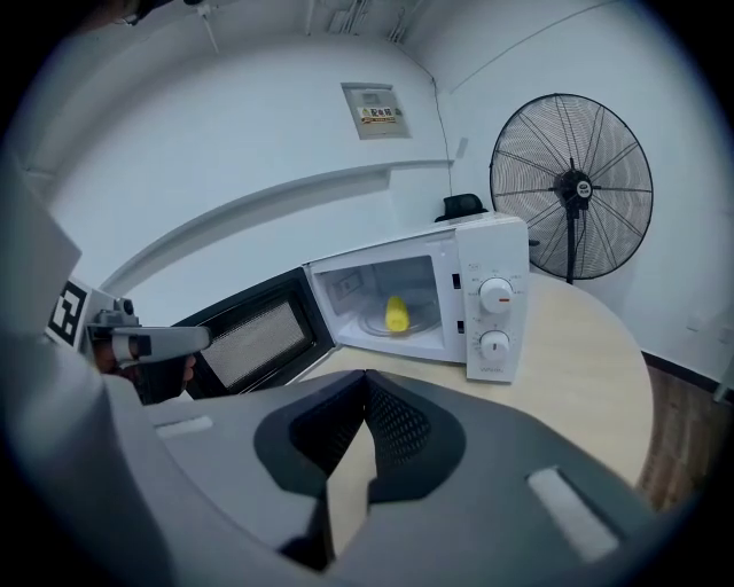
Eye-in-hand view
What's the range from the camera to the corn located at (398,314)? -> Roughly 35.7 cm
Estimate the distance between the camera and the surface at (344,175). -> Roughly 112.0 cm
Estimate, in the real 3D scene, the distance from the corn located at (398,314) to the surface at (410,196). -> Roughly 122.4 cm
Let me check the distance from the surface at (301,202) to the surface at (447,190). -> Roughly 121.5 cm
What's the distance from my viewpoint to the surface at (483,292)? -> Roughly 18.4 cm
How far back from the lens is the surface at (410,196)? -> Roughly 125.5 cm
